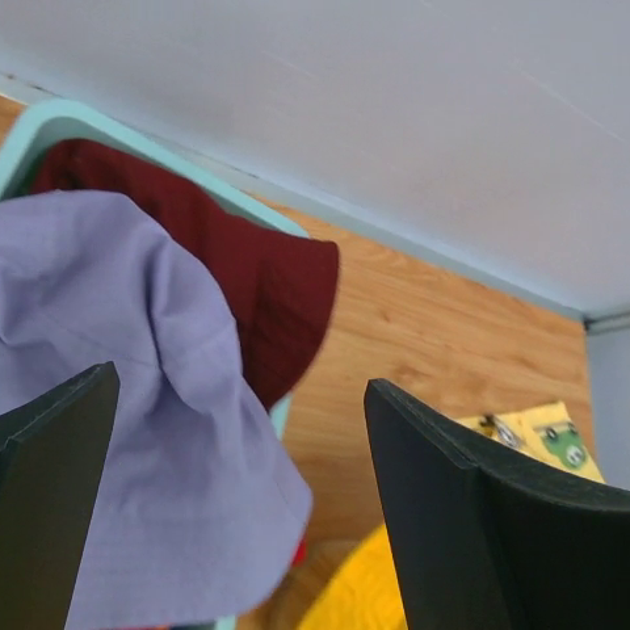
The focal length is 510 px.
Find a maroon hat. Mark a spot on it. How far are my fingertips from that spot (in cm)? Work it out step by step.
Where the fingertips would meet: at (240, 383), depth ≈ 14.9 cm
Maroon hat: at (261, 290), depth ≈ 32.9 cm
Forward = object depth − fingertip depth = 32.9 − 14.9 = 18.0 cm
Right of the fingertips ≈ 1.3 cm
Down from the fingertips ≈ -3.7 cm
Distance = √(forward² + right² + down²) = √(18.0² + 1.3² + (-3.7)²) = 18.4 cm
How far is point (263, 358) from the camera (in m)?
0.335
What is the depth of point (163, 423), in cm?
25.4
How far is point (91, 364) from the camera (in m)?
0.234
